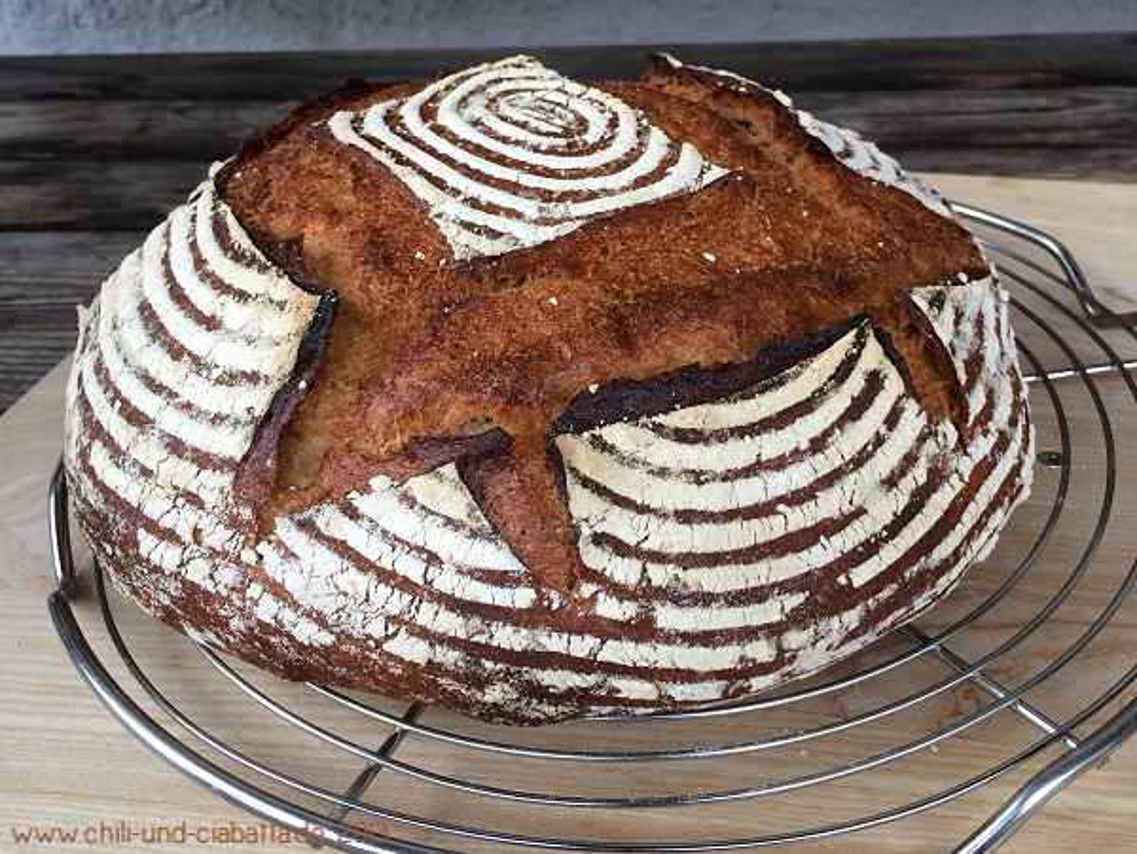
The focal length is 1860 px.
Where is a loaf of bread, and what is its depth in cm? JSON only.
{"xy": [550, 398], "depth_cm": 45.8}
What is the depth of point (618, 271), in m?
0.475
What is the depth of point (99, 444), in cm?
48.8
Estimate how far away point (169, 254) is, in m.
0.503
